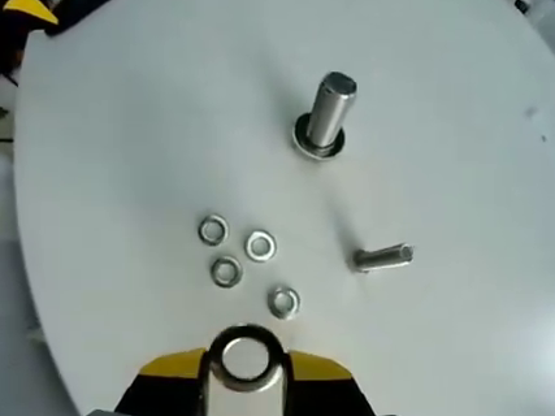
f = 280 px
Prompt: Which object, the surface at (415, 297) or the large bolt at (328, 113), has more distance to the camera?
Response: the surface at (415, 297)

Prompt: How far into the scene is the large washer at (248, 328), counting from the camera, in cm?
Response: about 12.4 cm

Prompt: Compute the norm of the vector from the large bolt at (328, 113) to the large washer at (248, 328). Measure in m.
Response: about 0.116 m

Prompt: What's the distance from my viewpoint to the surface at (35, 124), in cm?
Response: about 18.4 cm

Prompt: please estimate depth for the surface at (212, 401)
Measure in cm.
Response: about 14.1 cm

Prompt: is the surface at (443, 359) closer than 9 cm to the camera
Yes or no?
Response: no

